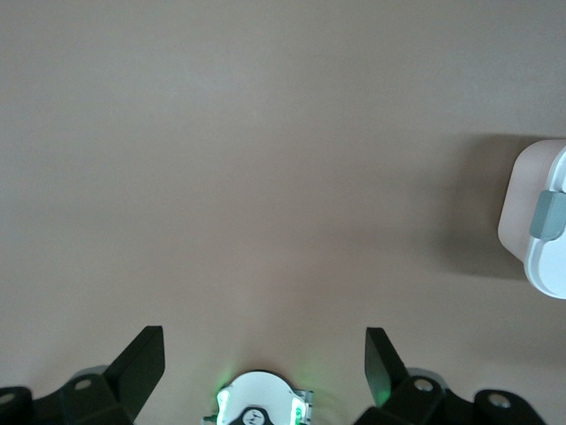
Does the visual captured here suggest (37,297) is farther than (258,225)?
Yes

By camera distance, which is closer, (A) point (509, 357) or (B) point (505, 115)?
(B) point (505, 115)

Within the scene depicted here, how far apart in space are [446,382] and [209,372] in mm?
500

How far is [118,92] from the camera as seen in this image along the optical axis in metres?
0.595

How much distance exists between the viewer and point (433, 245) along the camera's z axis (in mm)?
629

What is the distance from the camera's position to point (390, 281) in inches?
25.74

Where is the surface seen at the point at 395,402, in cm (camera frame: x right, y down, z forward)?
(3.1, 5.3, 9.7)

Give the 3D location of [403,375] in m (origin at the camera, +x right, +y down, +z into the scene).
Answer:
(0.040, 0.054, 0.114)

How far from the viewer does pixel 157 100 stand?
594 millimetres

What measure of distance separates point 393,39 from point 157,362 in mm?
572

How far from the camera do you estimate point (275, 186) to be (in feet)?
2.033

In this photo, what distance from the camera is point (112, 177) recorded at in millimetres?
637

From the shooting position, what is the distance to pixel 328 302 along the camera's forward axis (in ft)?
2.213

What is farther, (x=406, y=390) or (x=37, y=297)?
(x=37, y=297)

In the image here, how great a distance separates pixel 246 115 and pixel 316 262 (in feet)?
0.974

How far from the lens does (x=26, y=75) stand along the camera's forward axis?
0.598 meters

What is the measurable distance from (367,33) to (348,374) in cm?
64.7
